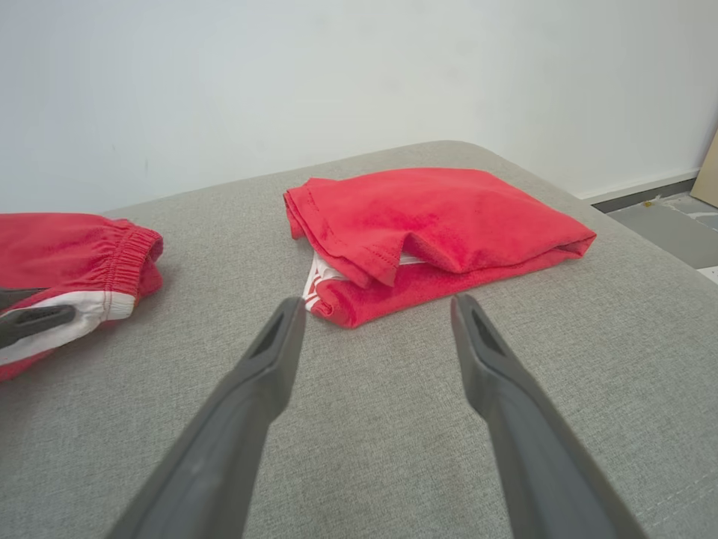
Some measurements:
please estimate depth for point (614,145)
80 cm.
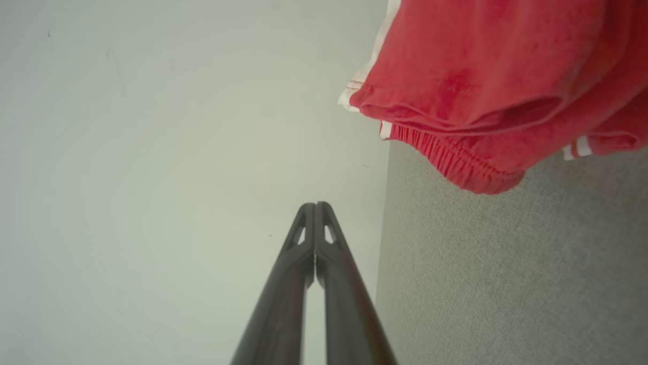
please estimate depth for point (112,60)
53 cm.
